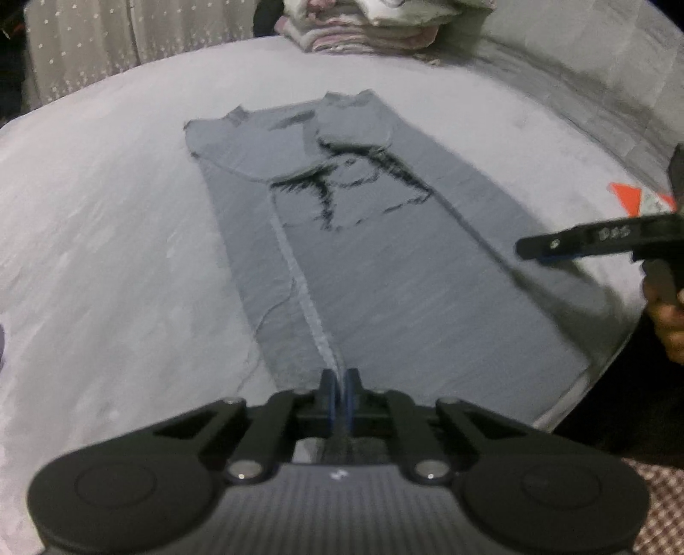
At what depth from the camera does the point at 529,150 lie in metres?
0.438

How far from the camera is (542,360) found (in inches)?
7.89

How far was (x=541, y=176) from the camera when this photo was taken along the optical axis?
380 millimetres

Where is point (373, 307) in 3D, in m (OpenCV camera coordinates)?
(0.024, 0.005, 0.223)

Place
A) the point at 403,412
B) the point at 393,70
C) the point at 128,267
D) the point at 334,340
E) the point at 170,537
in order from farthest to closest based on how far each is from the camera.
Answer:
the point at 393,70
the point at 128,267
the point at 334,340
the point at 403,412
the point at 170,537

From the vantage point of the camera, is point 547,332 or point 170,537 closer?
point 170,537

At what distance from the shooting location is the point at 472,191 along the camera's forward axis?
0.311 metres

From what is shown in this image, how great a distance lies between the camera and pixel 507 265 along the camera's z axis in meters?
0.253

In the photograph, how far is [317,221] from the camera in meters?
0.273

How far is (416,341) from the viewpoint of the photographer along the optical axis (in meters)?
0.208

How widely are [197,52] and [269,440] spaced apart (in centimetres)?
148.6

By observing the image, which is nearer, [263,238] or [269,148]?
[263,238]

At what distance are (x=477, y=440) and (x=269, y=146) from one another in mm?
375

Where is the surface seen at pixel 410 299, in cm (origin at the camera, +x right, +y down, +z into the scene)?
(5.2, 0.0, 22.8)

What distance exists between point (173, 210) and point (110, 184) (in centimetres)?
14.8

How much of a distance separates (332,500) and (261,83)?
72.4 centimetres

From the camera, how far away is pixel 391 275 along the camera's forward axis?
0.241 metres

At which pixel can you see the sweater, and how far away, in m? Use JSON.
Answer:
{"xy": [385, 273], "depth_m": 0.242}
